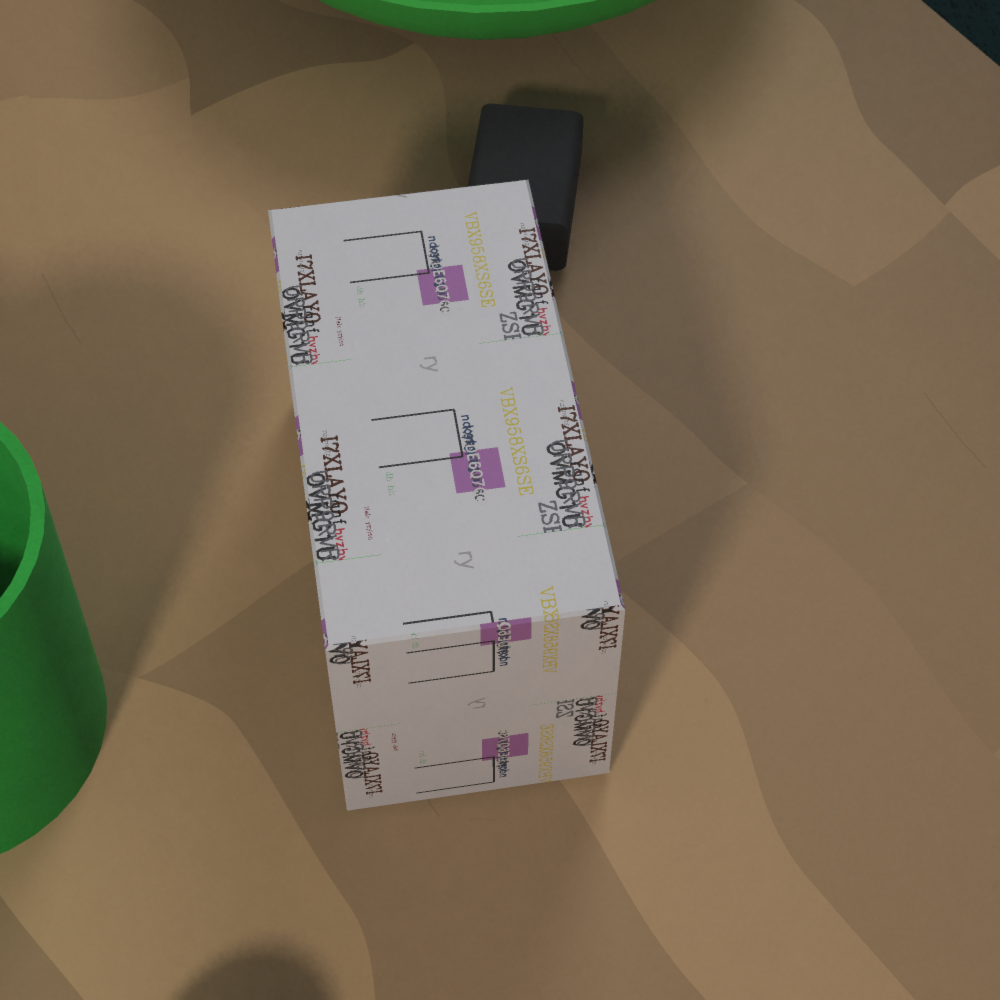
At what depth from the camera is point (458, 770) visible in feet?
1.584

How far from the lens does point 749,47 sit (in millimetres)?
635

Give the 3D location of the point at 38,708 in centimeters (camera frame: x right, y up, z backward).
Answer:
(-10.1, -4.6, -45.6)

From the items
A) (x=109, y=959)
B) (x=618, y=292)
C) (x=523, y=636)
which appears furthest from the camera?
(x=618, y=292)

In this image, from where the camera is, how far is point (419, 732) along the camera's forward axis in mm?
464

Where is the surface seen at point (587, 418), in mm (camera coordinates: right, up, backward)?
(23, 22, -556)

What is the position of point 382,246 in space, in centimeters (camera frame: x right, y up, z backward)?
(-2.8, 5.9, -48.9)

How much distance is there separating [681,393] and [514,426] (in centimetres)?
11.2

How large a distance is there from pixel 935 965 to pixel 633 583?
12.0cm

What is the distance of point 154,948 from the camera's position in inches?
18.60

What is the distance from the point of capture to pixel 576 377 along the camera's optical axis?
564 millimetres

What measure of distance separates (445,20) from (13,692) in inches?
9.52

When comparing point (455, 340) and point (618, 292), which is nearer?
point (455, 340)

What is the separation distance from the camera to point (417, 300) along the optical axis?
0.479 m

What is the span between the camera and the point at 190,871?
1.585 ft

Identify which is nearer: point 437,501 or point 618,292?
point 437,501

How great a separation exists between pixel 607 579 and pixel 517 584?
19 mm

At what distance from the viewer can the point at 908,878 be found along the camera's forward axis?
0.482 metres

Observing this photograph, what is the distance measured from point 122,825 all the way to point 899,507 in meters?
0.212

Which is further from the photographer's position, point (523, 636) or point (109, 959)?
point (109, 959)

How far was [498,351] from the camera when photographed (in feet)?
1.546

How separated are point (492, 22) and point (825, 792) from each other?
23.6 centimetres

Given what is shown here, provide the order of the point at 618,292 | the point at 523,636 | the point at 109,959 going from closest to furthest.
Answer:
the point at 523,636
the point at 109,959
the point at 618,292
